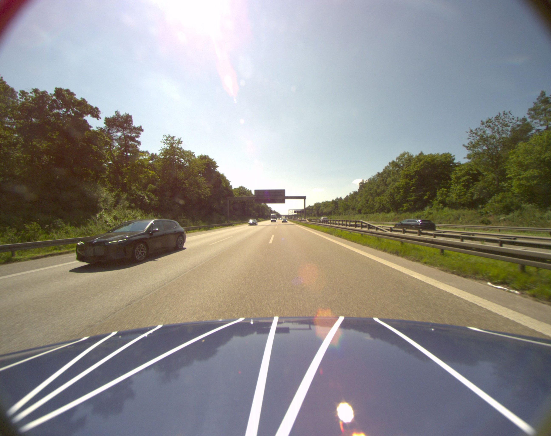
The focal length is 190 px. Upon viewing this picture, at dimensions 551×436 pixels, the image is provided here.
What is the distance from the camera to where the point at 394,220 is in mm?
46896

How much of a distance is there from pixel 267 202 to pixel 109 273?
142 feet

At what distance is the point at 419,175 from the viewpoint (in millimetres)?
42345

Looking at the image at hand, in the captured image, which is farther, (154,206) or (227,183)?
(227,183)

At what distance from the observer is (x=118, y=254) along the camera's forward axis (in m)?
6.98

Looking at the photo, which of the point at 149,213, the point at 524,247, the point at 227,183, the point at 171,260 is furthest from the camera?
the point at 227,183

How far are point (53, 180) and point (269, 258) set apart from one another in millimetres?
20827

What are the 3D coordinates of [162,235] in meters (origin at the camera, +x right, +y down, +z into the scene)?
(-5.15, 0.71, 8.75)

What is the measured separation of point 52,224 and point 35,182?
4.07 meters

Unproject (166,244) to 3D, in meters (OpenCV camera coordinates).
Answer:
(-5.19, 1.16, 9.12)

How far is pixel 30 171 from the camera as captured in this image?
15896 millimetres

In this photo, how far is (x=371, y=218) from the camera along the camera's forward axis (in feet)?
196

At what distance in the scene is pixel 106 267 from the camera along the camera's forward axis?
741cm

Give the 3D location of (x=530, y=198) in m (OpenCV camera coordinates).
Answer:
(33.79, -2.81, 25.75)

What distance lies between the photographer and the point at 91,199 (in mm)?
19361

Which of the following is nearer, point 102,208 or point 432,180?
point 102,208

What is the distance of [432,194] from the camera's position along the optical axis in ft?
133

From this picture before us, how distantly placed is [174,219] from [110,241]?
2751 centimetres

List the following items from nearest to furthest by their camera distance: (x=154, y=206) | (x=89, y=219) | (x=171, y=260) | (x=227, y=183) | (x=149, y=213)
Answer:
(x=171, y=260), (x=89, y=219), (x=149, y=213), (x=154, y=206), (x=227, y=183)

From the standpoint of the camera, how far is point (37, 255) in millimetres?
11223

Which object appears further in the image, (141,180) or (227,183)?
(227,183)

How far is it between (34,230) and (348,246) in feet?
61.8

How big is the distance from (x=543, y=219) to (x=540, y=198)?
7.54 meters
